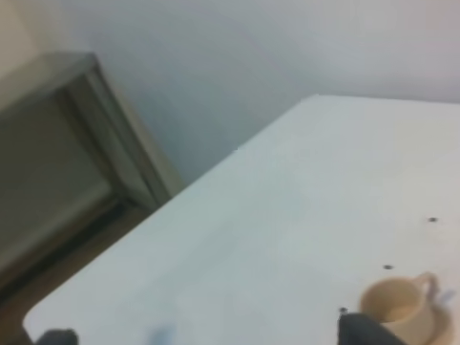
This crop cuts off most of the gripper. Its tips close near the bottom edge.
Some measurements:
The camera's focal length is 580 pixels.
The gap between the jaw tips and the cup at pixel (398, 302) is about 0.425 meters.
